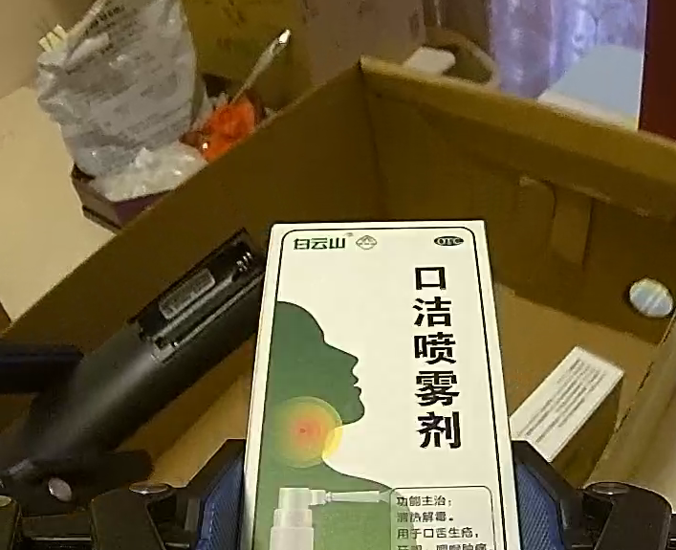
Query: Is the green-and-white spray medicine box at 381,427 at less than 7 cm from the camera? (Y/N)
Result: N
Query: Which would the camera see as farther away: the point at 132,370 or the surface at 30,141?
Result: The surface at 30,141, it's more distant.
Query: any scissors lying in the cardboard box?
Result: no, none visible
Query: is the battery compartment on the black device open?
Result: yes, it's open
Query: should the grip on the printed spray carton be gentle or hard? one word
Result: gentle
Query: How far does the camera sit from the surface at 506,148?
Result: Somewhere near 34.8 cm.
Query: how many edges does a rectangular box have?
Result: 12 edges
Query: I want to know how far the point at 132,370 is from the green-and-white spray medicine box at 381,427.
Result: Looks like 11.4 cm.
